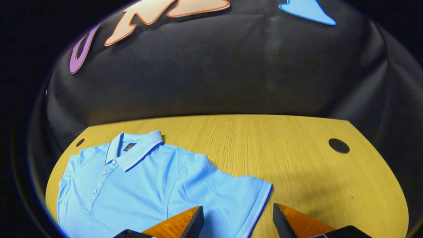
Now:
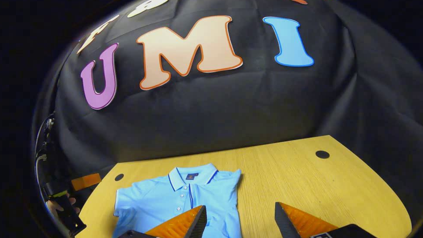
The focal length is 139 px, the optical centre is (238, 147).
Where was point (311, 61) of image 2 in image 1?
[331, 21]
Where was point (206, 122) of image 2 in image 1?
[167, 75]
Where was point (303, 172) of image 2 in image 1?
[298, 173]
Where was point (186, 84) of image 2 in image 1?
[151, 32]
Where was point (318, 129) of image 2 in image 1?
[334, 111]
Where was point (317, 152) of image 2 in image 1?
[330, 141]
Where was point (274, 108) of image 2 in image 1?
[270, 62]
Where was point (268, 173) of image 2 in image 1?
[233, 162]
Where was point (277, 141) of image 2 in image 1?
[270, 114]
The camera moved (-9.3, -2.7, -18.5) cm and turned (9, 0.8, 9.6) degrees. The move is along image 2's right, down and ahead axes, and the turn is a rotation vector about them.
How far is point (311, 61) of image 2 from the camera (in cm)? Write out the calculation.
Match in image 1: (331, 21)
Lens distortion: too large to triangulate
Depth ~ 37.6 cm
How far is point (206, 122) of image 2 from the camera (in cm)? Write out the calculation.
Match in image 1: (167, 75)
Lens distortion: too large to triangulate
Depth ~ 47.3 cm
